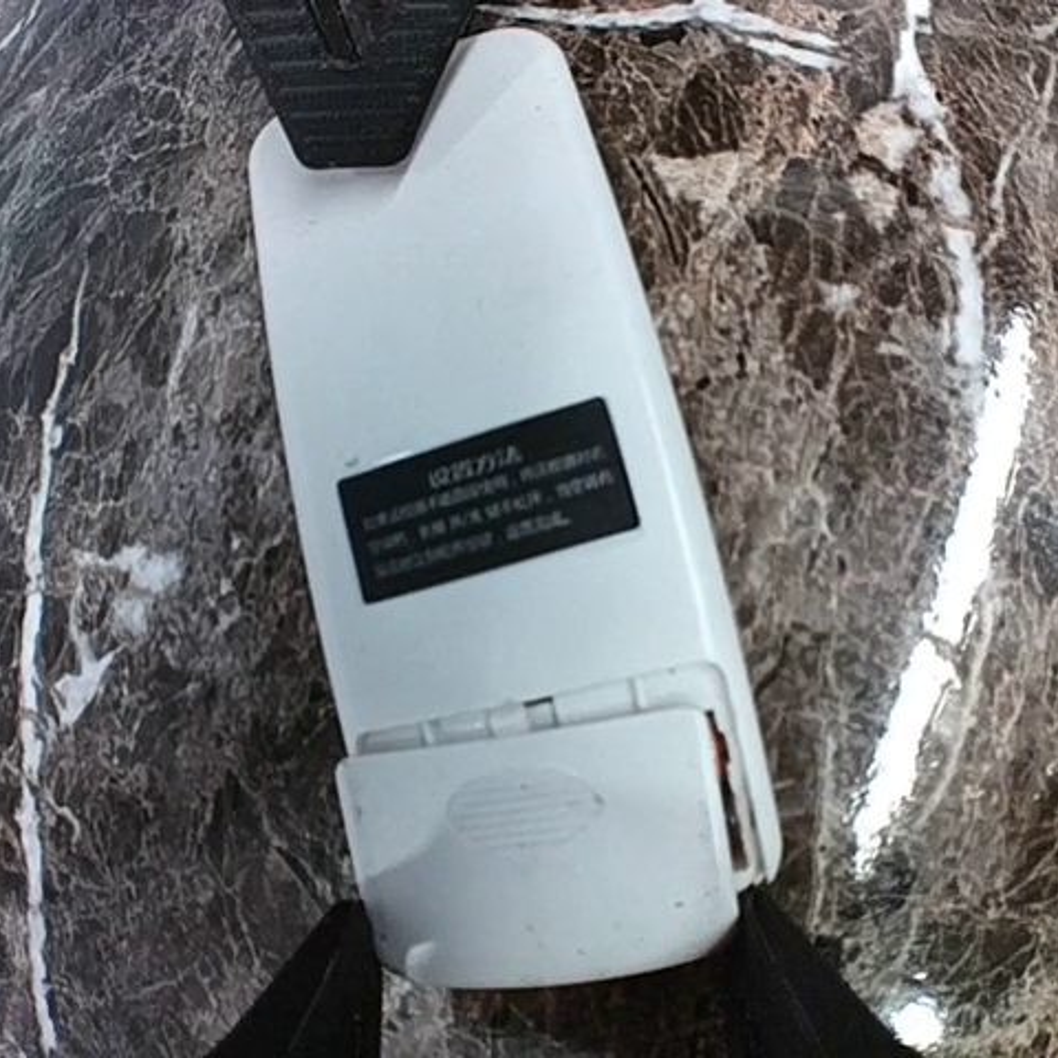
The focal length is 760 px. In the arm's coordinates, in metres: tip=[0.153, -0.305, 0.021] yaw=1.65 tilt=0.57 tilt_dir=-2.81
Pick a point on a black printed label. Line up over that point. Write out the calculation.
Black printed label: at (538, 486)
Where the gripper would land: (554, 932)
Gap right in the image ~ 0.001 m
Gap up in the image ~ 0.059 m
Image right, in the arm's axes = (cos(yaw), sin(yaw)) = (cos(1.65), sin(1.65)) = (-0.079, 0.997)
Image up, in the arm's axes = (-sin(yaw), cos(yaw)) = (-0.997, -0.079)
Move = gap right * image right + gap up * image up = 0.001 * (-0.079, 0.997) + 0.059 * (-0.997, -0.079) = (-0.059, -0.004) m
Goal = tip + move = (0.153, -0.305) + (-0.059, -0.004) = (0.094, -0.309) m
Distance to move = sqrt((-0.059)**2 + (-0.004)**2) = 0.059 m
Lined up before moving (within 0.02 m)? 0.059 >= 0.02, so no
